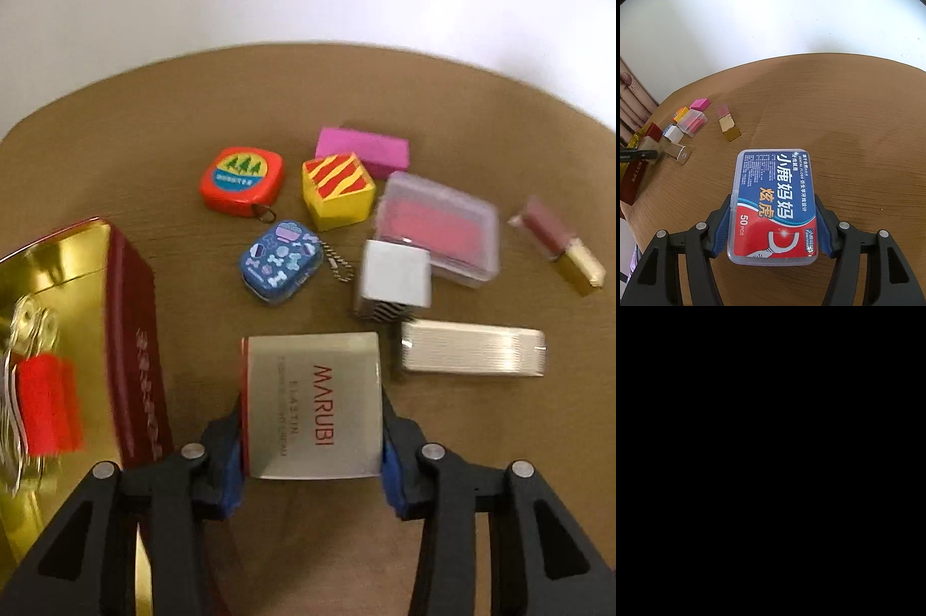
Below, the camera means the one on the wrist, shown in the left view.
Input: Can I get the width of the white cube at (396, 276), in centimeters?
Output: 3.6 centimeters, roughly.
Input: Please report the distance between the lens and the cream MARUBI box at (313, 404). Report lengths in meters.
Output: Looks like 0.093 meters.
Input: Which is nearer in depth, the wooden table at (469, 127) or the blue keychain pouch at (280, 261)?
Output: The blue keychain pouch is closest.
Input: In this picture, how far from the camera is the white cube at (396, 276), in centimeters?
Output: It's roughly 14.2 centimeters from the lens.
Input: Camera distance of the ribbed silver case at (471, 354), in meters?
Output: Roughly 0.139 meters.
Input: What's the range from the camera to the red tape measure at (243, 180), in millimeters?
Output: Depth: 177 millimeters.
